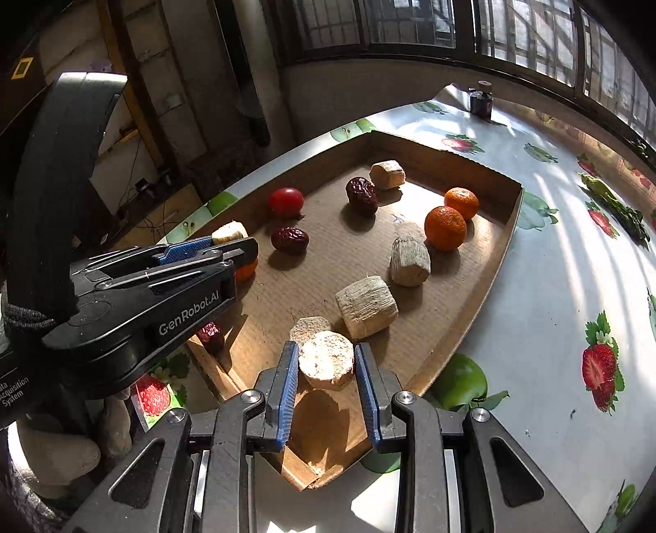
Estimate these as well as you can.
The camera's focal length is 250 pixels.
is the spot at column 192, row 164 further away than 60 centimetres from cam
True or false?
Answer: True.
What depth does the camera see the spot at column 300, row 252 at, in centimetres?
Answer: 20.6 centimetres from the camera.
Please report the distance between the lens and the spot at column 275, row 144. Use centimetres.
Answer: Estimated at 166.6 centimetres.
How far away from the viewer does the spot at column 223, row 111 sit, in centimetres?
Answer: Close to 139.8 centimetres.
